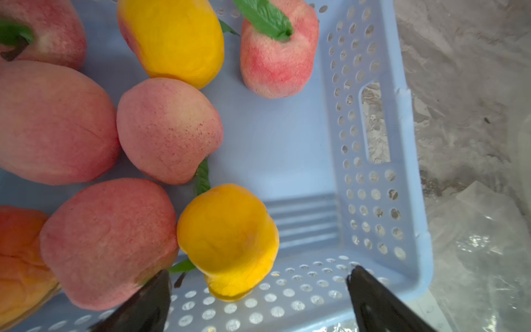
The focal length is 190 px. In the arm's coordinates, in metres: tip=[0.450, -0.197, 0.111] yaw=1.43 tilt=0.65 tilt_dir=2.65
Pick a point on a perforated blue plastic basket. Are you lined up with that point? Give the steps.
Perforated blue plastic basket: at (413, 172)
Where the gripper would land if lowered straight down: (250, 259)
Error right in the image ≈ 0.123 m
Error up in the image ≈ 0.054 m
Image right, in the arm's axes = (cos(yaw), sin(yaw)) = (cos(1.43), sin(1.43)) = (0.140, 0.990)
Image up, in the arm's axes = (-sin(yaw), cos(yaw)) = (-0.990, 0.140)
Move = error right × image right + error up × image up = 0.123 × (0.140, 0.990) + 0.054 × (-0.990, 0.140) = (-0.036, 0.129) m
New position = tip + move = (0.450, -0.197) + (-0.036, 0.129) = (0.414, -0.068) m
Distance to move = √((-0.036)² + 0.129²) = 0.134 m
Lined up (within 0.02 m)? 0.134 ≥ 0.02, so no
